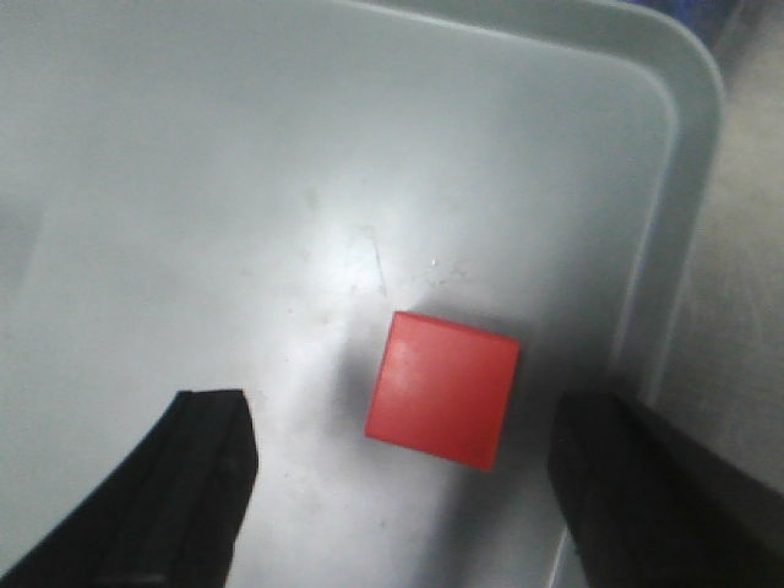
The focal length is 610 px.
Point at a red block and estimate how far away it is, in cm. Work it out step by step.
Pixel: (444, 388)
Edge pixels: (426, 454), (460, 325)
Span in pixels = √((460 − 426)² + (454 − 325)²) = 133 px
Physical span ≈ 3.5 cm
Distance = focal length × physical span ÷ span in pixels = 610 × 3.5 ÷ 133 = 16.1 cm
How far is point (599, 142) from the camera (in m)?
0.19
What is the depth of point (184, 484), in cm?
9.4
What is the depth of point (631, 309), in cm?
18.5
